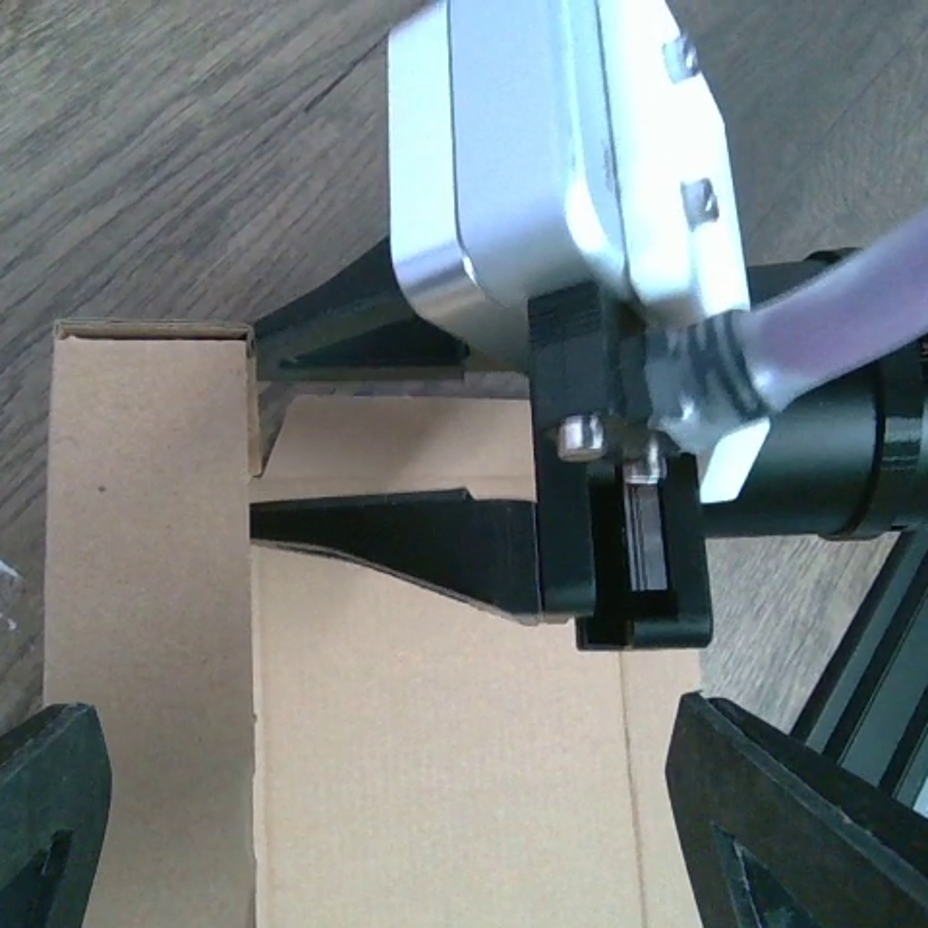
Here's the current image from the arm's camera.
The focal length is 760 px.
the box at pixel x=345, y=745 distance along gripper axis = 0.112 meters
the box lateral position vs fingertips = 0.013 meters to the left
